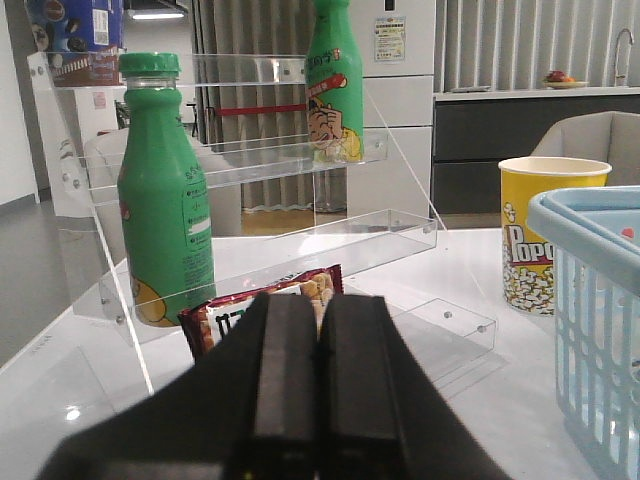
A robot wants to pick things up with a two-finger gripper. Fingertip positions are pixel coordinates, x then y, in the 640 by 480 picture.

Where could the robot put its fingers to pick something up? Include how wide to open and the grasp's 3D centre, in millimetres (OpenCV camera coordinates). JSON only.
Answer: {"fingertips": [[472, 346], [502, 335]], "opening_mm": 44, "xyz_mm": [180, 132, 531]}

